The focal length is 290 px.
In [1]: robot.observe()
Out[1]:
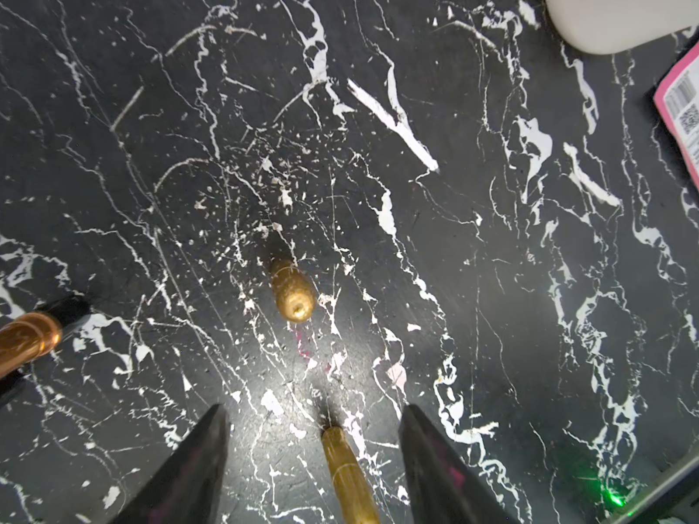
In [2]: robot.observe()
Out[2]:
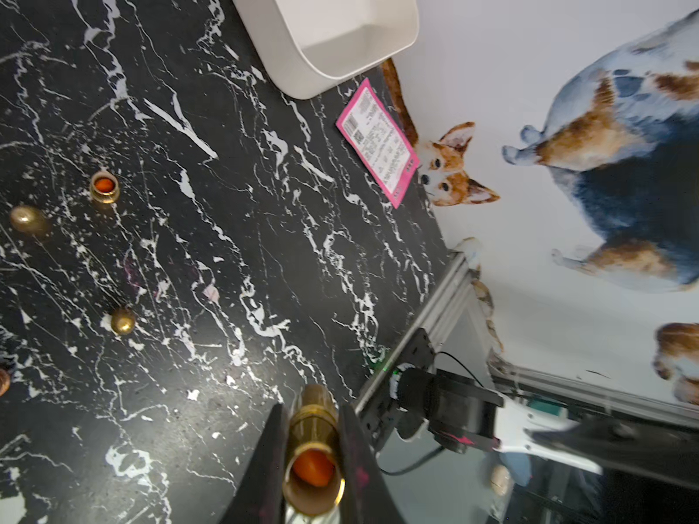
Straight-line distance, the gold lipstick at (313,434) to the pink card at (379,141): 45.9 centimetres.
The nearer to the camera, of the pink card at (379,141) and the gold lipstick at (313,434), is the gold lipstick.
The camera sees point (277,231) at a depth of 35.7 centimetres.
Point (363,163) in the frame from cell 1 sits 19.0 centimetres from the camera.
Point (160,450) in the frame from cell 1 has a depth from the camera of 17.7 centimetres.
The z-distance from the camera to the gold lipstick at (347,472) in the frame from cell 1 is 17.8 centimetres.
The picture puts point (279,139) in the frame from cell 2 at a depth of 36.1 centimetres.
